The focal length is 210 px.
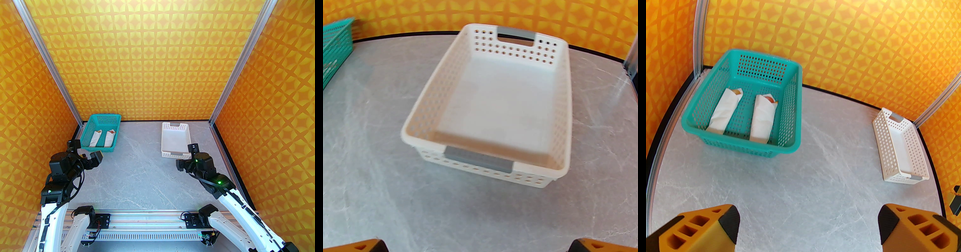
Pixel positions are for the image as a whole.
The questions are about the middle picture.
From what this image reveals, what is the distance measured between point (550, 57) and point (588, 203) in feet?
0.96

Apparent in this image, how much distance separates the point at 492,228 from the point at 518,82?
27.5 cm

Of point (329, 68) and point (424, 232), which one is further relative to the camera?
point (329, 68)

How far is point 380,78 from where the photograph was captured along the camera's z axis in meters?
0.45

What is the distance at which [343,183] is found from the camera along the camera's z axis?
301 millimetres

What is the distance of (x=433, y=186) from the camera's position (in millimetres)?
300

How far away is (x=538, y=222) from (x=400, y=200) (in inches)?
8.06

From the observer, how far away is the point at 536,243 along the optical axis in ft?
0.82

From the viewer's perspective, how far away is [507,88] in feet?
1.32

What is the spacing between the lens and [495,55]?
44.7 cm

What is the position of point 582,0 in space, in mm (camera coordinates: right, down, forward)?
(251, -317, 401)

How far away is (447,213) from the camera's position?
0.28 meters

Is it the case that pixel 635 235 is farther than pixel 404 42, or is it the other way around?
pixel 404 42

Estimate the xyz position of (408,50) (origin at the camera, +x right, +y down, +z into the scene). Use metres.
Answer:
(-0.183, -0.201, 0.502)

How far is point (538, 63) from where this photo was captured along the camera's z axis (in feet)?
1.41

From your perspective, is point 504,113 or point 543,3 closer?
point 504,113

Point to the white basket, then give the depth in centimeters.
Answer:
[487,47], 43.5 centimeters

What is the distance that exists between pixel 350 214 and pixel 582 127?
0.43m
